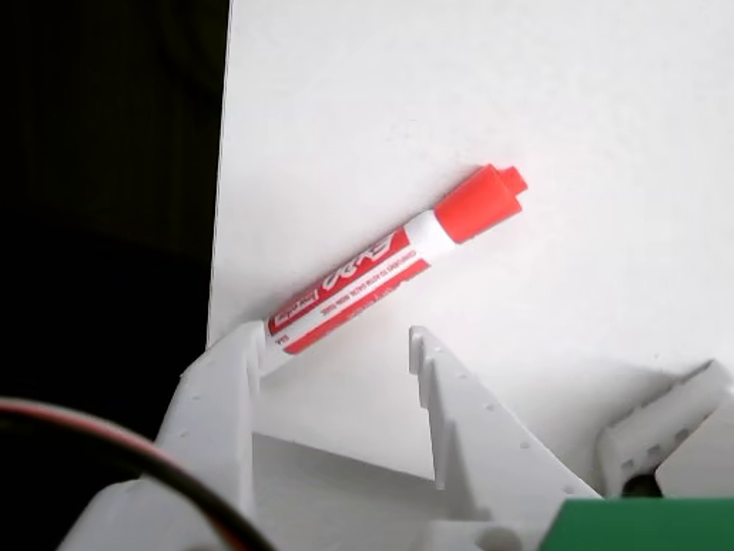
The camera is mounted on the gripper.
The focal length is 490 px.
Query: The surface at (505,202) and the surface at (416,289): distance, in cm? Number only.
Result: 5.4
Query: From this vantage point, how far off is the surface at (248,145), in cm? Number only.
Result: 18.3
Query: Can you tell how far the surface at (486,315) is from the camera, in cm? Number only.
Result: 19.6
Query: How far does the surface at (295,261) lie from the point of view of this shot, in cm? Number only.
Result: 19.7
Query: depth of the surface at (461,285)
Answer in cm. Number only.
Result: 19.2
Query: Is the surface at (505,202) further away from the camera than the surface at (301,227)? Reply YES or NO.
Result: NO
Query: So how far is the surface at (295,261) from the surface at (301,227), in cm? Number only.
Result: 1.4
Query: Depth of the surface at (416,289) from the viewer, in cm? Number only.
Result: 19.6
